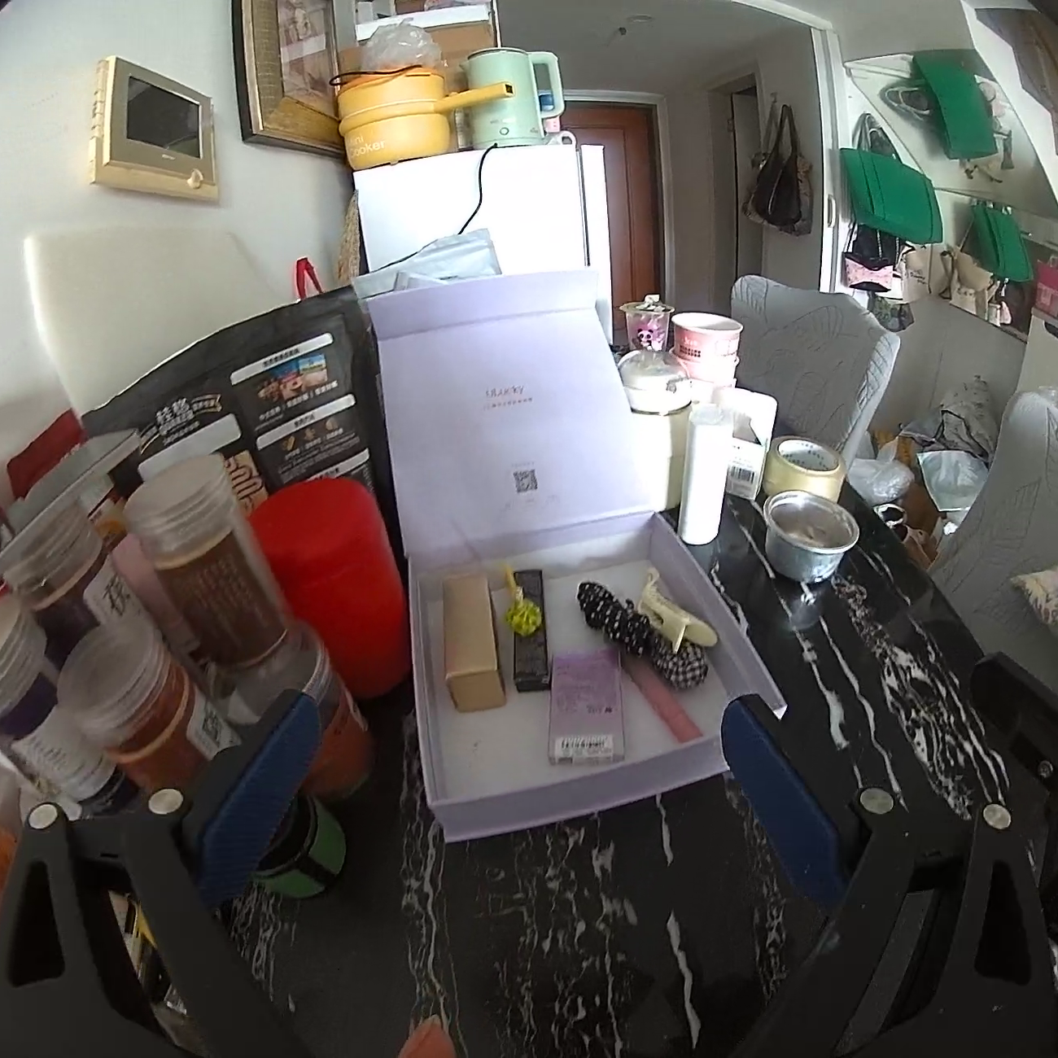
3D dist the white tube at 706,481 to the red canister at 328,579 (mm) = 340
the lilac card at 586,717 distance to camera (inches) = 12.7
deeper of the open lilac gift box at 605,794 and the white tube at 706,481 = white tube
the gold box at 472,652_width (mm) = 37
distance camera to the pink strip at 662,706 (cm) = 32.8
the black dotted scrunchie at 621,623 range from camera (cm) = 35.9
